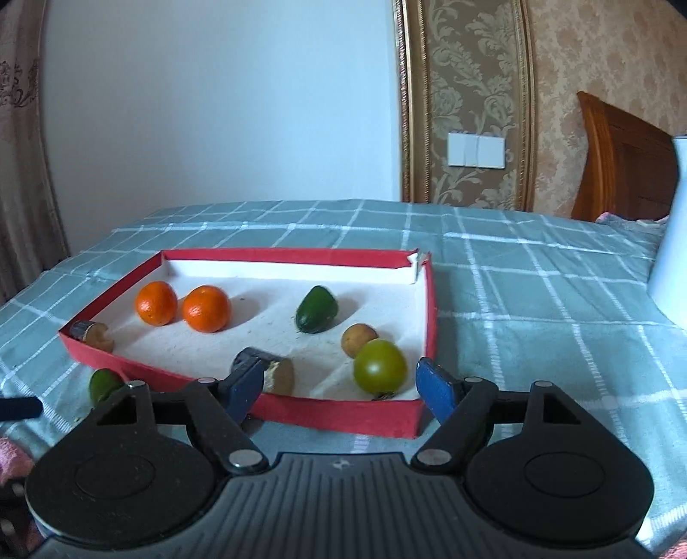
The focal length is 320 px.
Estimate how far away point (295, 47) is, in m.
0.680
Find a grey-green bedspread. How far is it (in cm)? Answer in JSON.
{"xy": [536, 275], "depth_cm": 32.5}
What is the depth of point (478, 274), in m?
0.332
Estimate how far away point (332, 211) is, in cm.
56.2
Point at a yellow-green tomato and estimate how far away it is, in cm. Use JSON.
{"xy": [380, 367], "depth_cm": 18.1}
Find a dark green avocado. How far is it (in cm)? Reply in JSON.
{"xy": [316, 315], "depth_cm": 24.9}
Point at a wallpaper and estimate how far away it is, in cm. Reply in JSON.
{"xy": [468, 86], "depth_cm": 66.7}
